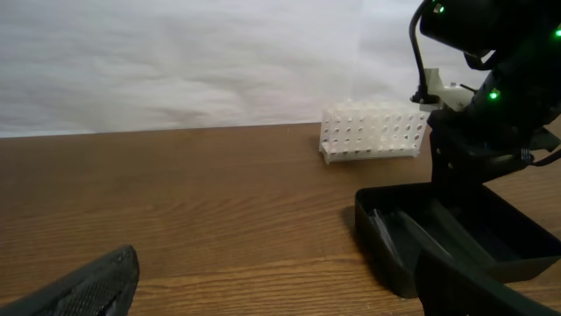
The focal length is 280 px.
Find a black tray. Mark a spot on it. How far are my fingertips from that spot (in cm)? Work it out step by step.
Where the fingertips would meet: at (275, 263), depth ≈ 9.7 cm
Black tray: at (474, 229), depth ≈ 35.9 cm
Ahead = object depth − fingertip depth = 35.9 − 9.7 = 26.2 cm
Right of the fingertips ≈ 25.4 cm
Down from the fingertips ≈ 5.4 cm
Distance = √(ahead² + right² + down²) = √(26.2² + 25.4² + 5.4²) = 36.9 cm
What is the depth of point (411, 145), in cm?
50.4
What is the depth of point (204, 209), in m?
0.387
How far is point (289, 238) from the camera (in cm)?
34.3
